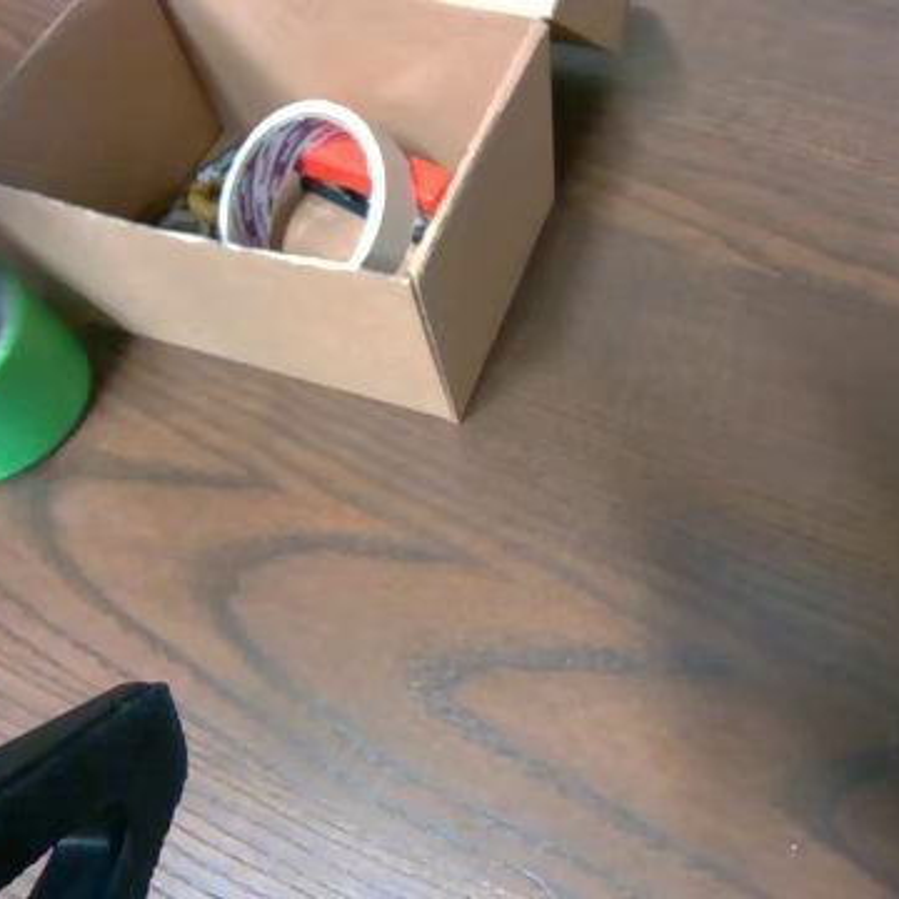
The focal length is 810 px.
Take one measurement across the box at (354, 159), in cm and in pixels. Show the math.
True size ≈ 21.3 cm
Opposite edges: (18, 67), (545, 212)
Size in pixels = √((545 − 18)² + (212 − 67)²) = 547 px
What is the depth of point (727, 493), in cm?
33.0
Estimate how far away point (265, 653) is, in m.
0.31
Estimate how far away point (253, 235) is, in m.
0.36
